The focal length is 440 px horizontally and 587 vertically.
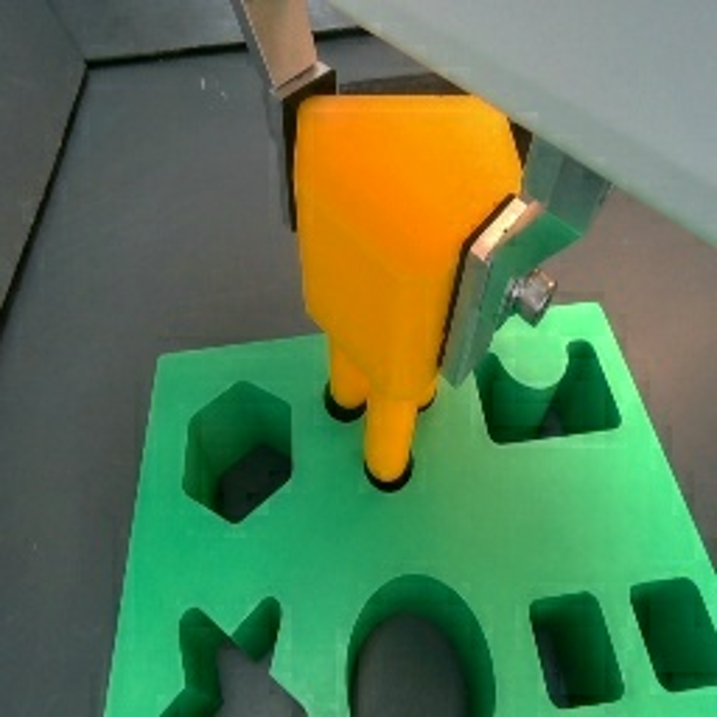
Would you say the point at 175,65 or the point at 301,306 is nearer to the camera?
the point at 301,306

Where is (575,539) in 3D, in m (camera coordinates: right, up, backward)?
(0.089, -0.053, -0.172)

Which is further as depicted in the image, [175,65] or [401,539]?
[175,65]

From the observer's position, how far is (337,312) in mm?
141

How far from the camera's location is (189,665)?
6.36 inches

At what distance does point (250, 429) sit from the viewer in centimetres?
23.1

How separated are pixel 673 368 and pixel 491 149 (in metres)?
0.22

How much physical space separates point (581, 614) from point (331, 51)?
16.85 inches

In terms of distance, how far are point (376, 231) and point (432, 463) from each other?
0.10m

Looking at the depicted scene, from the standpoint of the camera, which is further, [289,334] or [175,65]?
[175,65]

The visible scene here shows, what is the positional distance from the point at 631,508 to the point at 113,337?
298 millimetres

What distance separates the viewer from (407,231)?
110 millimetres

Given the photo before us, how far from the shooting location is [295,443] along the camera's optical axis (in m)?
0.19

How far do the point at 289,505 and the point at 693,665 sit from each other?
0.16 metres

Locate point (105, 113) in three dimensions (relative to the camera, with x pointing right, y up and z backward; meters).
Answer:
(-0.228, 0.174, -0.405)

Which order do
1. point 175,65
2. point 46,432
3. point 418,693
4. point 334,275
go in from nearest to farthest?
1. point 334,275
2. point 418,693
3. point 46,432
4. point 175,65

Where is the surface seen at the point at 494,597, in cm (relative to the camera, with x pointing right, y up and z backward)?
(5.4, -6.6, -16.3)

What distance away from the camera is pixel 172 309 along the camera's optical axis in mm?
297

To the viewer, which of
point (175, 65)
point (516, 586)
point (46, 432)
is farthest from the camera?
point (175, 65)

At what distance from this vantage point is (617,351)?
212mm

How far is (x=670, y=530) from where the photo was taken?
0.566 feet

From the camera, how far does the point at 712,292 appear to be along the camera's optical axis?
0.29 m

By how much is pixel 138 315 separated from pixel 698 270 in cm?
38.5
